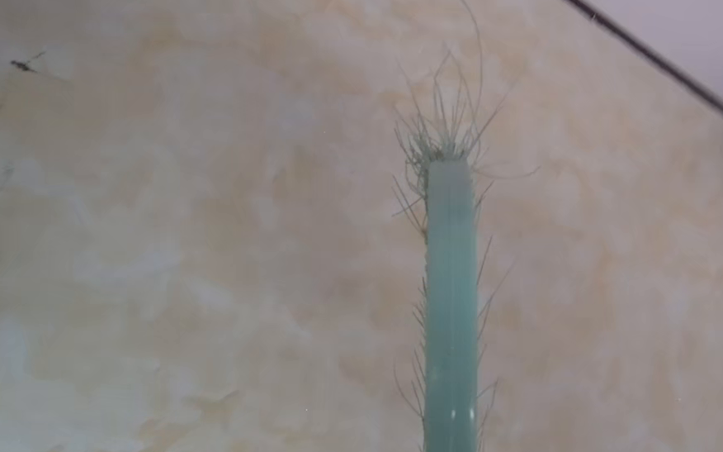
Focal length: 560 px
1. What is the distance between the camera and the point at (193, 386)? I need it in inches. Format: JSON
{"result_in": 11.9}
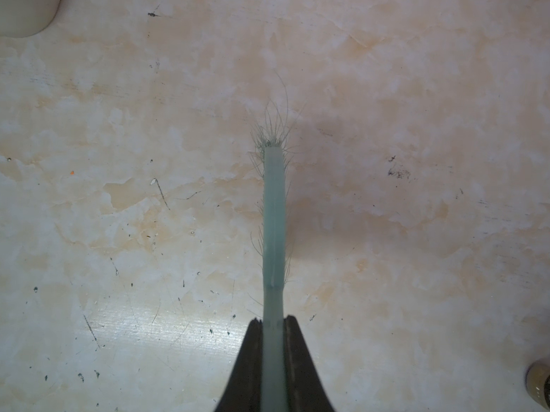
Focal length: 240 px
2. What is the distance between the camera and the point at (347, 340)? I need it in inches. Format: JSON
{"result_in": 10.0}
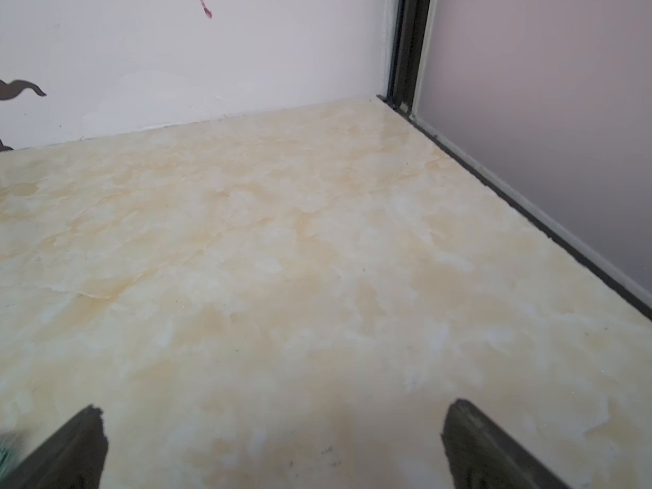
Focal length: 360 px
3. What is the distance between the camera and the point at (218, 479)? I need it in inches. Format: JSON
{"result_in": 6.2}
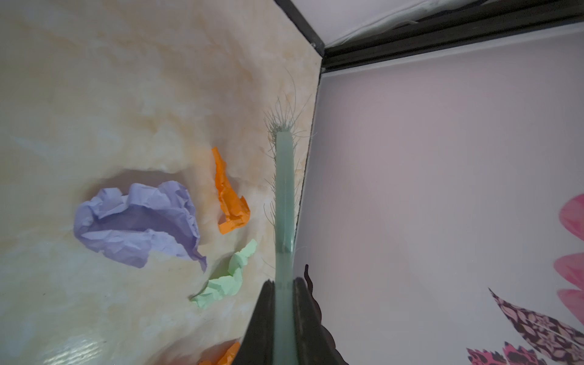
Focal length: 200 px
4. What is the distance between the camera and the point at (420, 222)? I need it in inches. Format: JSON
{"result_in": 11.5}
